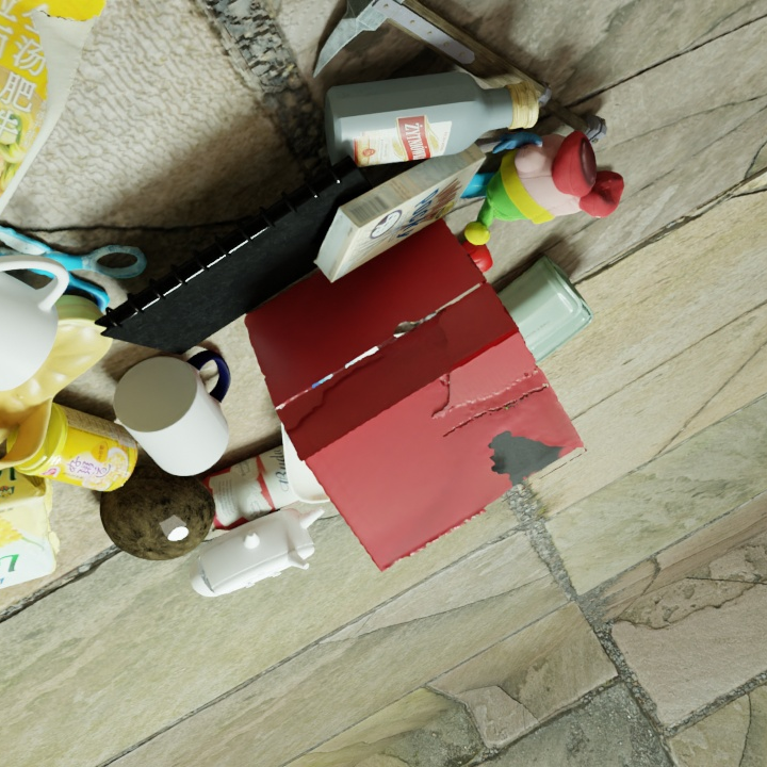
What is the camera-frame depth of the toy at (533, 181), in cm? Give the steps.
Edge pixels: (465, 227), (622, 191)
Physical size across the line of sight ≈ 14.3 cm
Apparent size = sqrt((622 - 465)^2 + (227 - 191)^2) = 161 px
Focal length ≈ 980 px
Distance = focal length * physical size / apparent size = 980 * 14.3 / 161 = 87.0 cm
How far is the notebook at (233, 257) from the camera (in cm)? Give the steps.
Edge pixels: (126, 342), (370, 184)
Physical size across the line of sight ≈ 23.8 cm
Apparent size = sqrt((370 - 126)^2 + (342 - 184)^2) = 291 px
Distance = focal length * physical size / apparent size = 980 * 23.8 / 291 = 80.2 cm
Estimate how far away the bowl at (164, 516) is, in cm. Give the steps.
Edge pixels: (99, 509), (215, 509)
Physical size across the line of sight ≈ 12.2 cm
Apparent size = 215 - 99 = 116 px
Distance = focal length * physical size / apparent size = 980 * 12.2 / 116 = 103.1 cm
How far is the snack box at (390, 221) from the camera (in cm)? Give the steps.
Edge pixels: (315, 259), (486, 157)
Physical size across the line of sight ≈ 16.6 cm
Apparent size = sqrt((486 - 315)^2 + (259 - 157)^2) = 199 px
Distance = focal length * physical size / apparent size = 980 * 16.6 / 199 = 81.7 cm
